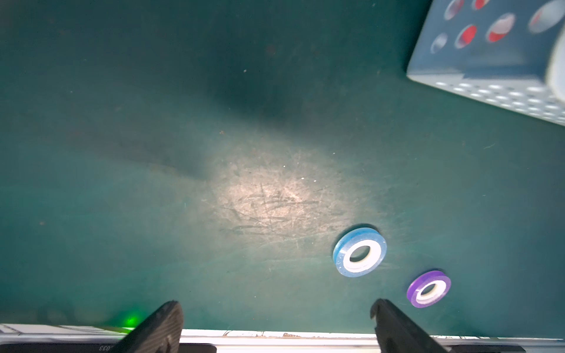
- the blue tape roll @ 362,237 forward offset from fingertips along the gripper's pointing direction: 8.6 centimetres
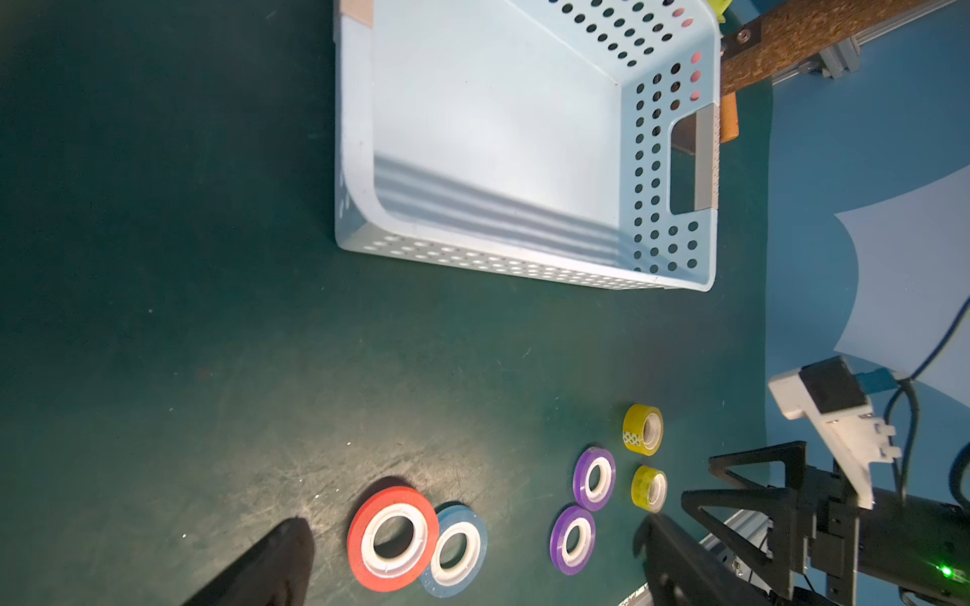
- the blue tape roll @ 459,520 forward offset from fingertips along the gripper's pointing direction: 8.8 centimetres
